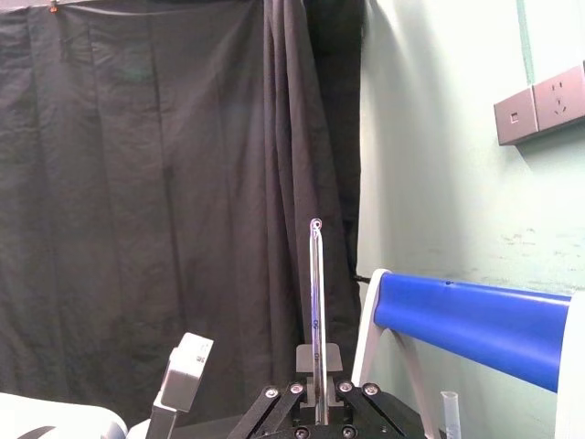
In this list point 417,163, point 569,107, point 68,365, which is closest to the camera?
point 569,107

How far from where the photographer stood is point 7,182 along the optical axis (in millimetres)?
1119

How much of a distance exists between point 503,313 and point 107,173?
45.60 inches

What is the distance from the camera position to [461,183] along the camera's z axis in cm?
87.2

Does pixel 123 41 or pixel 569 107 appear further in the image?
pixel 123 41

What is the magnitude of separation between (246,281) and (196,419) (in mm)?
464

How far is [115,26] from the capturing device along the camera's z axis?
1155mm

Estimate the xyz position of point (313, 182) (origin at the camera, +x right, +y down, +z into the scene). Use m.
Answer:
(0.042, -0.107, 0.900)

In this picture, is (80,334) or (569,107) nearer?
(569,107)

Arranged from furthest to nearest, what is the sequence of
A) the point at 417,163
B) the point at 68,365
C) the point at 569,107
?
the point at 68,365
the point at 417,163
the point at 569,107

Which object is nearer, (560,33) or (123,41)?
(560,33)

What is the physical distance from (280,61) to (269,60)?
0.326ft

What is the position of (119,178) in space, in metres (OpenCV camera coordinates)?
(-0.560, -0.147, 1.135)

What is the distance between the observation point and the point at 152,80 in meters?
1.159

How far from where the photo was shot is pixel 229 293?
3.762ft

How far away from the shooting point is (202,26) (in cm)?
119.0

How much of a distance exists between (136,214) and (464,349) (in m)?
1.050

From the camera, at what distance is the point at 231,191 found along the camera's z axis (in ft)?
3.829

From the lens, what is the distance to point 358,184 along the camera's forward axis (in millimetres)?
1171

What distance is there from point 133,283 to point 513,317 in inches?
42.78

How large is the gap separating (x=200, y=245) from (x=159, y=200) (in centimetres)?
19.3

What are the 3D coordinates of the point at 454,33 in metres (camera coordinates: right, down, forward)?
(0.379, -0.459, 0.853)

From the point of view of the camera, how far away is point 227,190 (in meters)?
1.168
